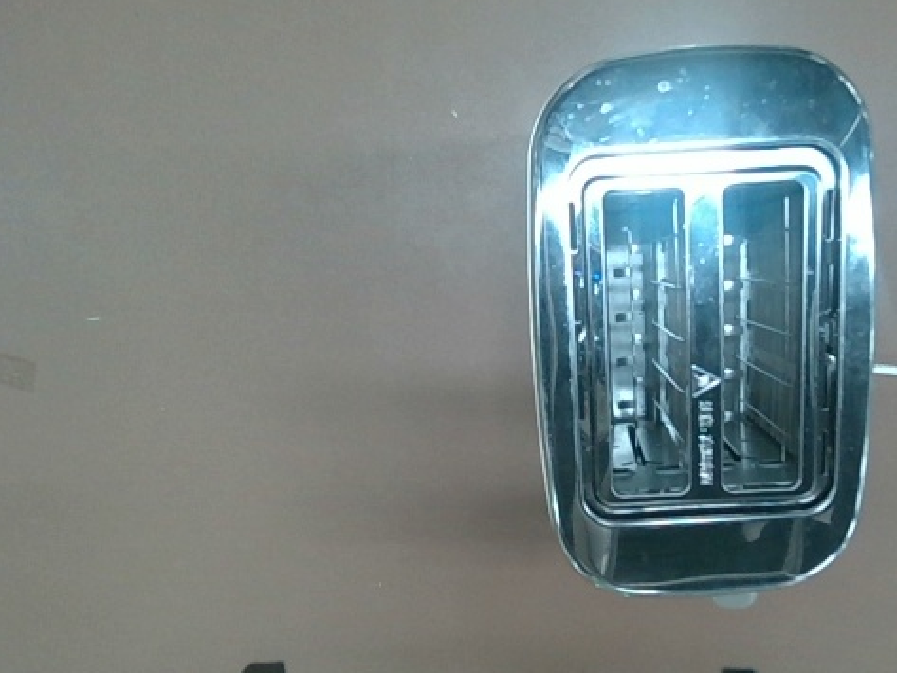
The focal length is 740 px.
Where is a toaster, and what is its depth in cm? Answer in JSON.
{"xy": [706, 323], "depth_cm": 33.7}
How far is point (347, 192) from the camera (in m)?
0.499
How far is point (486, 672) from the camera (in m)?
0.569
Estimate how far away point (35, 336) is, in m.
0.522
